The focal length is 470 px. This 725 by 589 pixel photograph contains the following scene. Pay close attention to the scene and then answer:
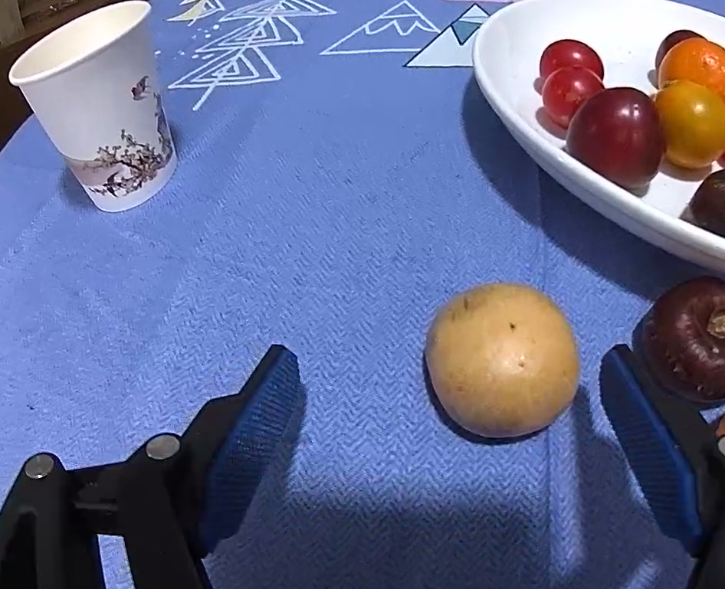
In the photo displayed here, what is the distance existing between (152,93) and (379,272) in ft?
0.43

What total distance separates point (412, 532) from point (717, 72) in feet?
0.73

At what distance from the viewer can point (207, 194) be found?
0.20 metres

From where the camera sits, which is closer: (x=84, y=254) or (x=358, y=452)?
(x=358, y=452)

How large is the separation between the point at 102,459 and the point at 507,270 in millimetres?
156

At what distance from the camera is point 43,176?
0.23 m

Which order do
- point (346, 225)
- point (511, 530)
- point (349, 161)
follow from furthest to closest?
point (349, 161) > point (346, 225) > point (511, 530)

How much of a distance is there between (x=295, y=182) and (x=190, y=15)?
28.8 centimetres

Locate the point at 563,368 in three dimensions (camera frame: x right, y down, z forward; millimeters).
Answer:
(50, 20, 110)

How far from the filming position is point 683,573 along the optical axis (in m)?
0.09

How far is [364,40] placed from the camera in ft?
0.92

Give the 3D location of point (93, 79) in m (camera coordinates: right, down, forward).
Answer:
(-0.112, -0.079, 0.152)

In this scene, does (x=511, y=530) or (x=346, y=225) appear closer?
(x=511, y=530)

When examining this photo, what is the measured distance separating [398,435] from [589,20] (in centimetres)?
26.8

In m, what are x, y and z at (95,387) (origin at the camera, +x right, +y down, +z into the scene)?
(-0.098, 0.036, 0.151)

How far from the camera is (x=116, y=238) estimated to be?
7.66 inches

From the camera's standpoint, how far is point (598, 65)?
0.18 meters

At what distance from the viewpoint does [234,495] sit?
8.4cm

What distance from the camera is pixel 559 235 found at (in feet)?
0.54

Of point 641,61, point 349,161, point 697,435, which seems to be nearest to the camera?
point 697,435

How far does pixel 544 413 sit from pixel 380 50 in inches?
9.77

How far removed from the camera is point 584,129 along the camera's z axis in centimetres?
14.7

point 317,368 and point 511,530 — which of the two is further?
point 317,368
